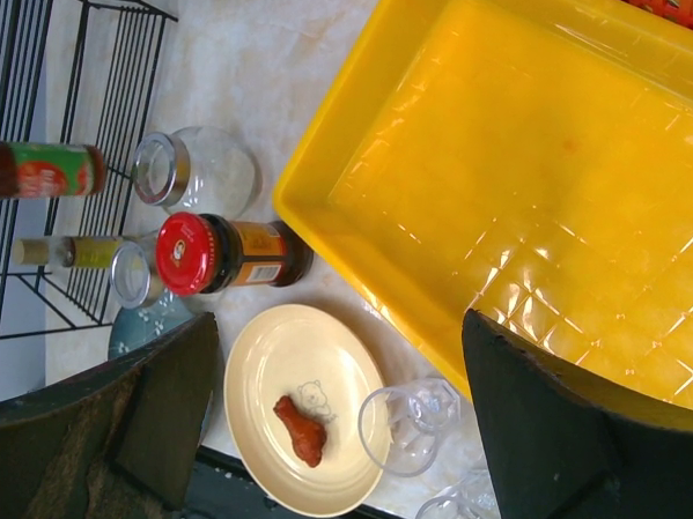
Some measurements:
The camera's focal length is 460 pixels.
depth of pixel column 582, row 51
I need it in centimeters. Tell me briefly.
Maybe 31.5 cm.
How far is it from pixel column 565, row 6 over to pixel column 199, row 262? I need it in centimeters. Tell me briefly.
About 30.1 cm apart.
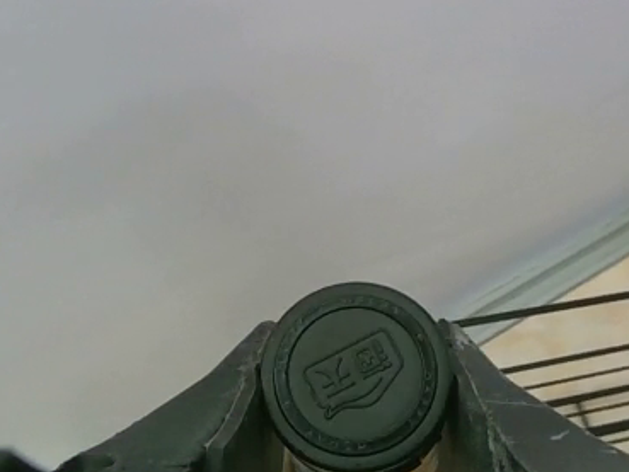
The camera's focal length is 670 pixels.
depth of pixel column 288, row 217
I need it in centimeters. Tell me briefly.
Maybe 39.1 cm.
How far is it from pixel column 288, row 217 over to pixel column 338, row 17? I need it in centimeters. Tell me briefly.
About 13.4 cm apart.
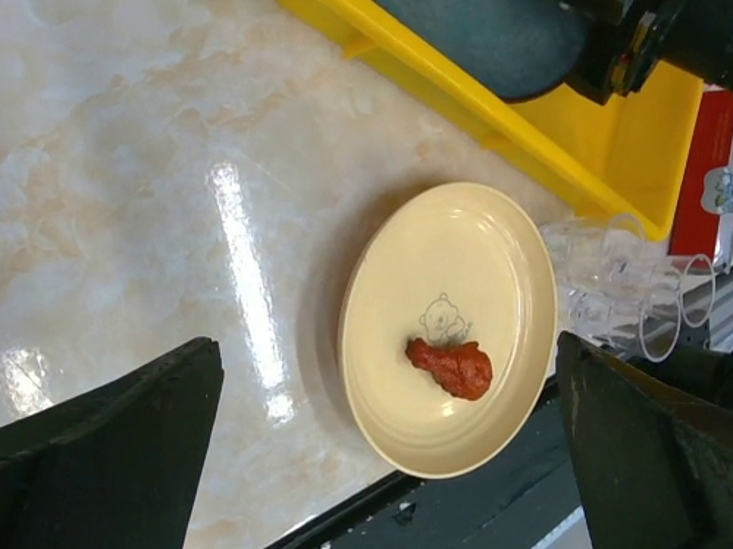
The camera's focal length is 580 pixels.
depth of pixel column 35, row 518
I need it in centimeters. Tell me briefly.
Maybe 7.3 cm.
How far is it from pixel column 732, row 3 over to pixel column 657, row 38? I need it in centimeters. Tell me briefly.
About 4.3 cm apart.
